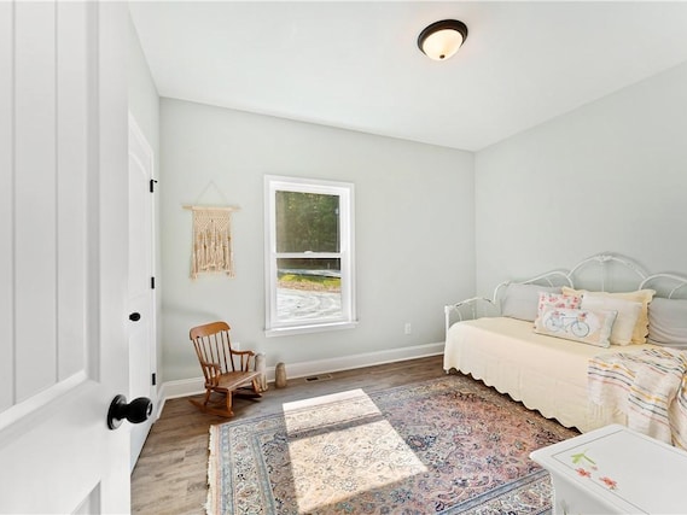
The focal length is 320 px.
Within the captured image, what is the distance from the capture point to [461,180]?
4.27 meters

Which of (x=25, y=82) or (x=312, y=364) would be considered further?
(x=312, y=364)

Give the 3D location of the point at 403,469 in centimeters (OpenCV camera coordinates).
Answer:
(35, 124, 183)

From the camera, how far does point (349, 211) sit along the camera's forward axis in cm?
360

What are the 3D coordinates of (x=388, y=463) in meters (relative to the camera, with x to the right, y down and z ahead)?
(0.27, 1.24, 1.89)

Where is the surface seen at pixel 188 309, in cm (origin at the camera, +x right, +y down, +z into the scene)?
(-141, 48, 295)

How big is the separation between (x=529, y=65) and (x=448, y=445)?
9.38 feet

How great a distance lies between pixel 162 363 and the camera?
112 inches

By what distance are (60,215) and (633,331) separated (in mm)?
3394

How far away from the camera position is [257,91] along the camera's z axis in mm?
2801

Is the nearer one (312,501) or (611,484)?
(611,484)

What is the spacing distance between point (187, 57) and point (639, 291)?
4.04 m

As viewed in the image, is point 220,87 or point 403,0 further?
point 220,87

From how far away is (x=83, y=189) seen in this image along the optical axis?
57cm

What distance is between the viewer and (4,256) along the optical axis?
0.40 meters

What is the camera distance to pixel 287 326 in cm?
332

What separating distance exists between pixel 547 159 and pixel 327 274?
275cm

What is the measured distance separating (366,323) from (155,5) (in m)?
3.17

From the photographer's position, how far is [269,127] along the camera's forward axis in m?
3.28

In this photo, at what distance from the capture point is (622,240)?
2.82 m

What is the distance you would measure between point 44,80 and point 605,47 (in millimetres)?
3164

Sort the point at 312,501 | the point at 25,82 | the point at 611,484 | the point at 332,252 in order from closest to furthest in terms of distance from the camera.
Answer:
the point at 25,82 < the point at 611,484 < the point at 312,501 < the point at 332,252

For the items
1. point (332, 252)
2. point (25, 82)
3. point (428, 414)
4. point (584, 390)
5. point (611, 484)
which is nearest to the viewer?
point (25, 82)
